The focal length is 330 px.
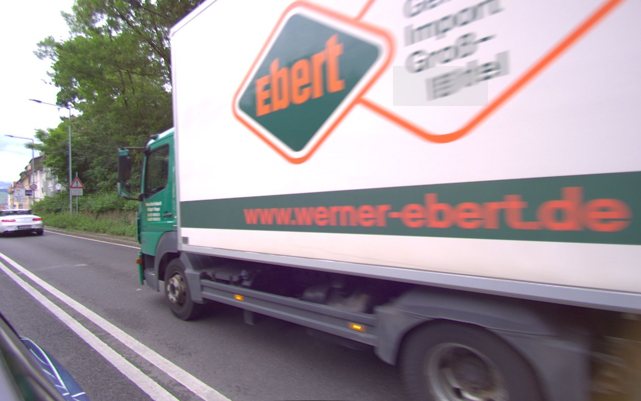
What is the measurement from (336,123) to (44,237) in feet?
63.7

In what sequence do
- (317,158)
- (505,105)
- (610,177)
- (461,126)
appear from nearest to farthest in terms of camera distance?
(610,177)
(505,105)
(461,126)
(317,158)

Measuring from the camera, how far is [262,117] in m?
2.85

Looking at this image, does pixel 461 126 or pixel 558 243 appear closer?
pixel 558 243

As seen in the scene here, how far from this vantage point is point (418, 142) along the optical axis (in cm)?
194

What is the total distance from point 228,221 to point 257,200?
2.95 feet

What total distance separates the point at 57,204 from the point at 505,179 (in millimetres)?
36096

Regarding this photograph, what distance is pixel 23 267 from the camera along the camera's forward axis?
8.12 metres

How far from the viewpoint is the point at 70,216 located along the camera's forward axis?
20588mm

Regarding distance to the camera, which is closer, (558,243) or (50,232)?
(558,243)

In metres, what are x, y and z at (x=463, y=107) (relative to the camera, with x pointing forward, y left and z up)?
(1.80, -0.80, 0.48)

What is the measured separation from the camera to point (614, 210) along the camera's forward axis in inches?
54.6

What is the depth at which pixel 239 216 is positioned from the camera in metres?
3.08

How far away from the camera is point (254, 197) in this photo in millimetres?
2897

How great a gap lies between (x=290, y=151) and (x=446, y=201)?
47.5 inches

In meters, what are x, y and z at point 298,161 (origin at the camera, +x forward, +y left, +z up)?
(2.47, 0.12, 0.27)

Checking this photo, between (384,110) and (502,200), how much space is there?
0.84 m

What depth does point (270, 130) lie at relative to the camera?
2.77 metres

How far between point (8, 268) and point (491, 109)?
1062 cm

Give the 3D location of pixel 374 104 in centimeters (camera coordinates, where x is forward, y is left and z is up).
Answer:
(209, -37, 58)

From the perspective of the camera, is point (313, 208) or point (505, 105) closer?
point (505, 105)

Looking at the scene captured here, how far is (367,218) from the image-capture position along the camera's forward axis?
2124mm

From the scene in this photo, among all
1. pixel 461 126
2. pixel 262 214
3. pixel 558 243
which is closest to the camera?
pixel 558 243
